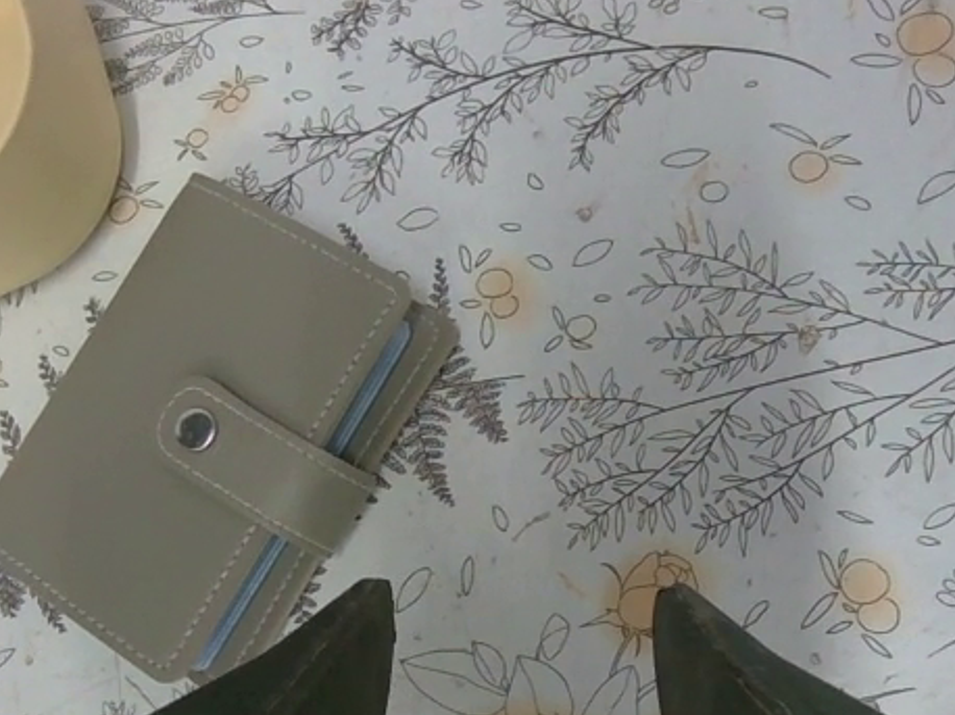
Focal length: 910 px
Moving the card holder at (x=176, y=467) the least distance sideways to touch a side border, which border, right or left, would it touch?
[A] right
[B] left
B
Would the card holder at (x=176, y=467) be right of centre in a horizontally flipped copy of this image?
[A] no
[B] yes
B
